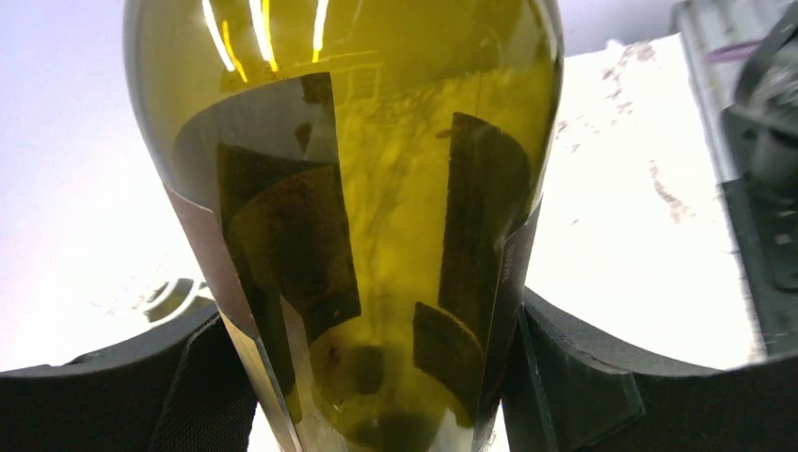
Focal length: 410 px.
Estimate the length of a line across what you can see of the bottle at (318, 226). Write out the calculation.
True size ≈ 5.7 cm
Edges: (183, 226), (534, 226)
Size in the image = 534 − 183 = 351 px
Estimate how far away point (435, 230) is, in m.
0.060
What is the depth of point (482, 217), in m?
0.062
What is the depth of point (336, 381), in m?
0.071
